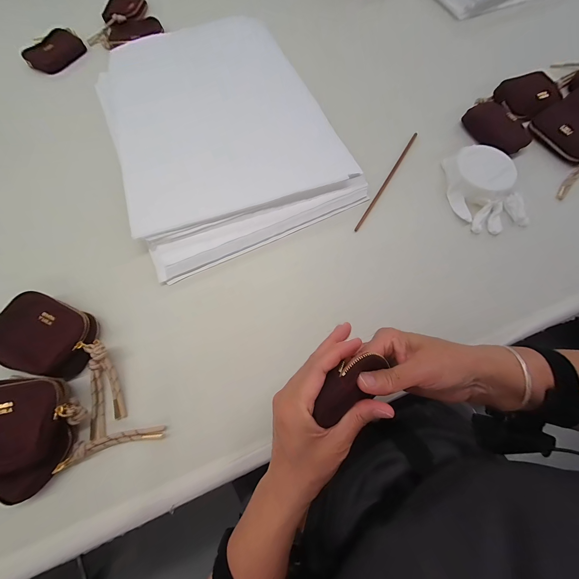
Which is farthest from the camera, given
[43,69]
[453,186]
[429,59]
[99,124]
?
[429,59]

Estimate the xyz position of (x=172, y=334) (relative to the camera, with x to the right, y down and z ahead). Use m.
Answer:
(-0.197, 0.075, 0.414)

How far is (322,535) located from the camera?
9.94 inches

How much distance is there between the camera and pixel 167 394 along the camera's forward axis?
0.37 m

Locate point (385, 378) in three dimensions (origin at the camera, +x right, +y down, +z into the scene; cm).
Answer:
(8.2, 7.6, 21.0)

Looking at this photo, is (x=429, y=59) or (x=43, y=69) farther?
(x=429, y=59)

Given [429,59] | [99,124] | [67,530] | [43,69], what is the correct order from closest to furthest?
1. [67,530]
2. [99,124]
3. [43,69]
4. [429,59]

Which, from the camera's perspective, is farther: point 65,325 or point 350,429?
point 65,325

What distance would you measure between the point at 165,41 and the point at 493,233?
2.537 feet

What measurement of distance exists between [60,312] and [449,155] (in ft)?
2.19

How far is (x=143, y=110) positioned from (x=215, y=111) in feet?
0.48

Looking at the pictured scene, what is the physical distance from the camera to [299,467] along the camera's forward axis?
0.20 metres

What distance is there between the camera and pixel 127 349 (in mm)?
354

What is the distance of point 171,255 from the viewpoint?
0.36 meters

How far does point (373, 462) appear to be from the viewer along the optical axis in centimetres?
29.8

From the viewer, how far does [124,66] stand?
20.76 inches

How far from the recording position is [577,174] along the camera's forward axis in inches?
17.27

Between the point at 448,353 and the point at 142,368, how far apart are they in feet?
1.25

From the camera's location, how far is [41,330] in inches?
12.66

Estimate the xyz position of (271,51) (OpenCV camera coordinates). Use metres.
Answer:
(-0.038, -0.504, 0.522)

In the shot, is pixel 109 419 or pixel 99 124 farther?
pixel 99 124

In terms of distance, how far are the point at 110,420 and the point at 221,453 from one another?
0.17 meters

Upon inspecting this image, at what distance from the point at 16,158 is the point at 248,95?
17.37 inches
